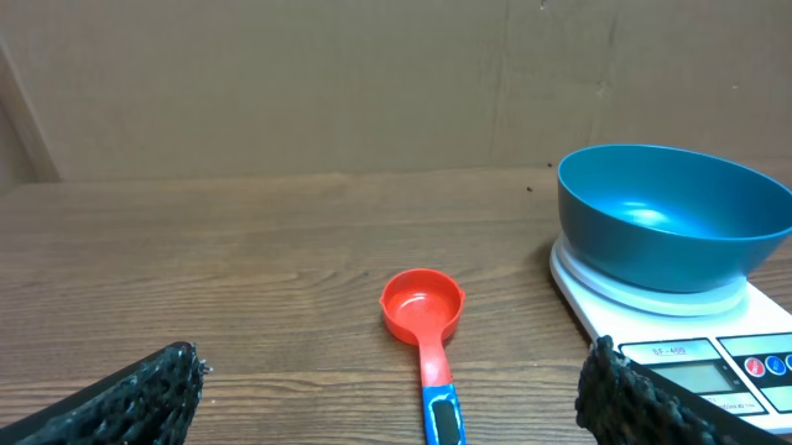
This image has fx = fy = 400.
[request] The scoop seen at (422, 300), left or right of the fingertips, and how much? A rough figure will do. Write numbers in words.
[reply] Two centimetres right
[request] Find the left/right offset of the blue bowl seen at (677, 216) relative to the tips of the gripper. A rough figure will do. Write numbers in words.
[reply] Twenty-seven centimetres right
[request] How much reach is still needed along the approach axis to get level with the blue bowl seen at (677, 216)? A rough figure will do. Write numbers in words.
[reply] Twenty-seven centimetres
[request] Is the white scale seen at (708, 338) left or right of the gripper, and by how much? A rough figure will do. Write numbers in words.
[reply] Twenty-two centimetres right
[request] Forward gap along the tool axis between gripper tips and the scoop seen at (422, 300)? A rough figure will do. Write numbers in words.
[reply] Twenty-one centimetres
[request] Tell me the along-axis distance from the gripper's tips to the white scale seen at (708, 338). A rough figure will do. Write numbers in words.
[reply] Fifteen centimetres
